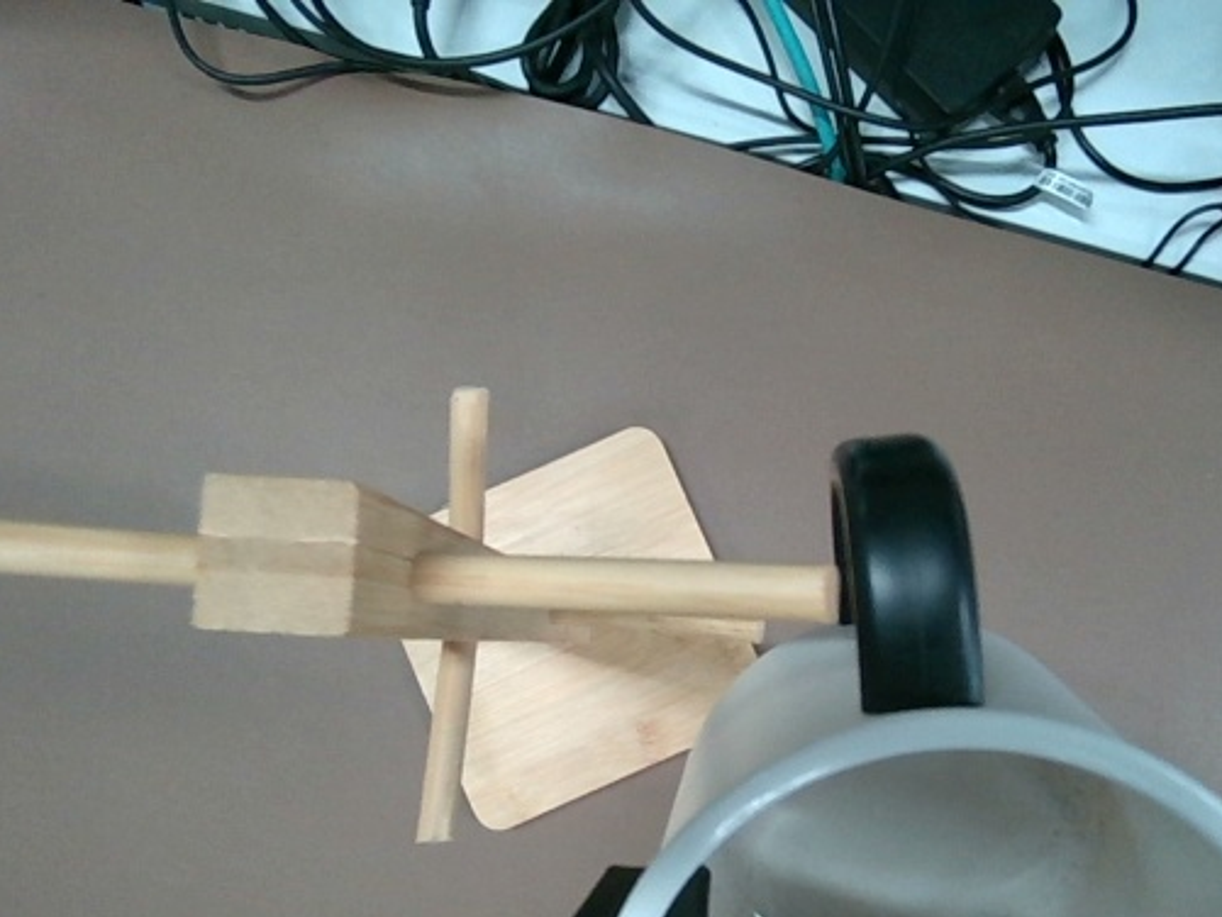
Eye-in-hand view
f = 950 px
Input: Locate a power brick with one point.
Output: column 940, row 52
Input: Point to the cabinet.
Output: Not in frame
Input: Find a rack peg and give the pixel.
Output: column 620, row 588
